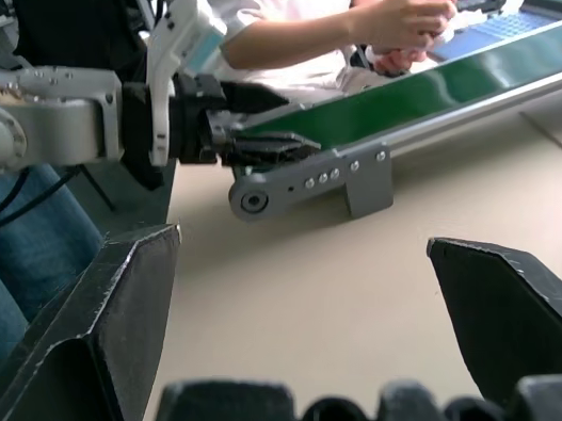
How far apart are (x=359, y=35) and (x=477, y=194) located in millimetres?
360

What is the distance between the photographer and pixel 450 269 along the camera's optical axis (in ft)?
0.318

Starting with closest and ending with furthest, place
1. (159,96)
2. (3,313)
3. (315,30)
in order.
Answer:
(159,96) < (3,313) < (315,30)

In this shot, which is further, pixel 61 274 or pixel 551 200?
pixel 61 274

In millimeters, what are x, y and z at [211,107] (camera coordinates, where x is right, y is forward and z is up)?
(-51, 313, 77)

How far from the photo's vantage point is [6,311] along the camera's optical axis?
0.493 m

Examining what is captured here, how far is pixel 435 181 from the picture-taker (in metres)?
0.372

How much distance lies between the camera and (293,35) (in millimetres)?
679

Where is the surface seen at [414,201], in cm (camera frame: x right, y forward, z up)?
(11.3, 36.0, 0.7)

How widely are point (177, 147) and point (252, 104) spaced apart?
0.313 feet

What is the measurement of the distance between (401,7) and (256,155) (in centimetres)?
38.0

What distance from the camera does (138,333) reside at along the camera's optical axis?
0.072 metres

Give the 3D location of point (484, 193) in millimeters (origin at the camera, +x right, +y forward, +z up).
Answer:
(168, 348, 14)

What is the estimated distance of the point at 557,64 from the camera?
0.354 meters

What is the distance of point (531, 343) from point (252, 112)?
1.102 feet

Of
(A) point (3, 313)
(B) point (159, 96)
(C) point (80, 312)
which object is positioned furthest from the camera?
(A) point (3, 313)

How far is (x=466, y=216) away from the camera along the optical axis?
333 mm

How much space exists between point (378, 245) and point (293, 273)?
0.070 m

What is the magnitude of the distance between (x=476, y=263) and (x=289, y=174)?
0.783 feet

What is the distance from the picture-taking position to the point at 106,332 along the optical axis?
6.0cm

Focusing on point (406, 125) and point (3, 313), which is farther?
point (3, 313)

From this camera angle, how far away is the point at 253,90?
0.375 metres

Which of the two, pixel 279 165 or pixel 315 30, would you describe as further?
pixel 315 30
